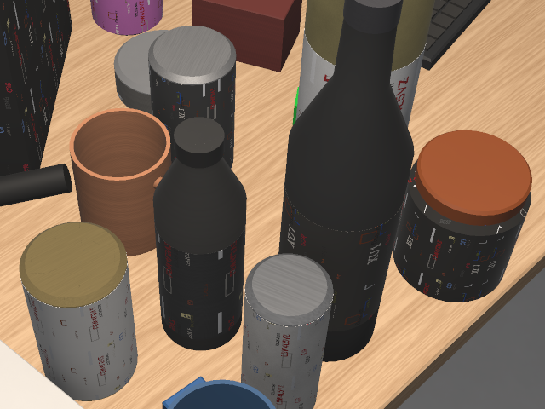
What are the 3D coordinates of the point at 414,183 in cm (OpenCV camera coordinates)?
(10.1, -1.5, 70.1)

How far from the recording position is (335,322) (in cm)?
66.8

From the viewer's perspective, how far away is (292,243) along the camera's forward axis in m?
0.63

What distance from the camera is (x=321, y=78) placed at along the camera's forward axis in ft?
2.29

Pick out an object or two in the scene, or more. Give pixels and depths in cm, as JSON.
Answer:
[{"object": "can", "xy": [285, 329], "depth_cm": 57.3}]

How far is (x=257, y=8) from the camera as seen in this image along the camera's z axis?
0.86 m

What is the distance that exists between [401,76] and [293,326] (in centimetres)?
21.5

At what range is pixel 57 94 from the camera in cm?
87.2

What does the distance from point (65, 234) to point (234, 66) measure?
200mm

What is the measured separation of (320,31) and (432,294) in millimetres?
215

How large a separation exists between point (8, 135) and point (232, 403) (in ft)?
0.94

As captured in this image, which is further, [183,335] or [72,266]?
[183,335]

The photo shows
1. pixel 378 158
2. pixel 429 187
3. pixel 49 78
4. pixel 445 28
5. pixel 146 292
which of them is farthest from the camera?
pixel 445 28

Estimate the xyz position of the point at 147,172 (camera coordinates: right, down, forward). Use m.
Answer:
(-0.089, -0.023, 0.698)

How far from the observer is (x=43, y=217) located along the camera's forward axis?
780 millimetres

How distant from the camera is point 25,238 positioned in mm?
766

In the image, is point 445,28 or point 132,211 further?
point 445,28

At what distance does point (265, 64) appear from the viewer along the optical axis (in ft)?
2.96
